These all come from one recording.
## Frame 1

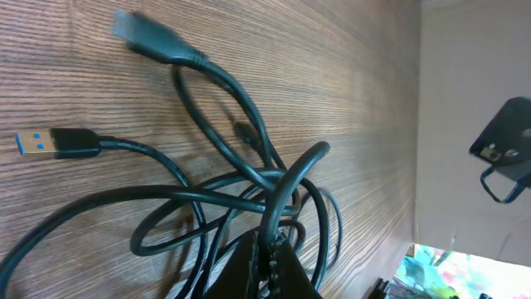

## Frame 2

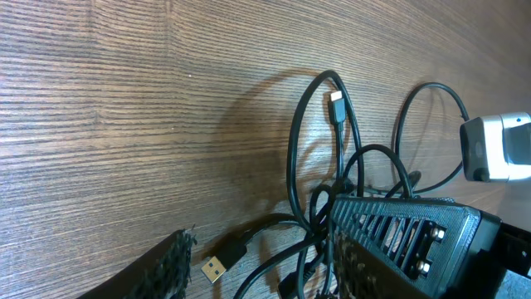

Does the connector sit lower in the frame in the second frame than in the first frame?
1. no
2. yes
2
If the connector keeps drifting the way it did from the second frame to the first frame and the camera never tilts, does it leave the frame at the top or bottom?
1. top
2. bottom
1
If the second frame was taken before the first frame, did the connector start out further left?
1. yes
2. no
2
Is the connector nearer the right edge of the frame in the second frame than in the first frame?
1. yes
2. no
1
